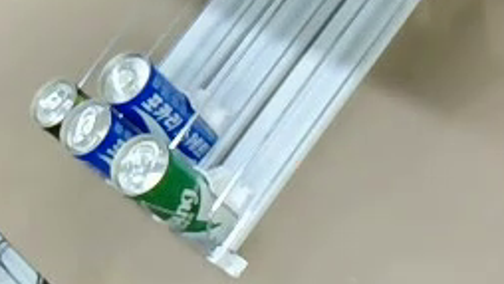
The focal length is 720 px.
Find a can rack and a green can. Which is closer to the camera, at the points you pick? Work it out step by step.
Can rack: pixel (288, 38), depth ~ 71.7 cm
Green can: pixel (151, 173), depth ~ 54.6 cm
Depths: 54.6 < 71.7
Closer to the camera: green can
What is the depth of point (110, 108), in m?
0.59
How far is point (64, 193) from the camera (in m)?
0.77
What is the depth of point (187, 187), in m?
0.58
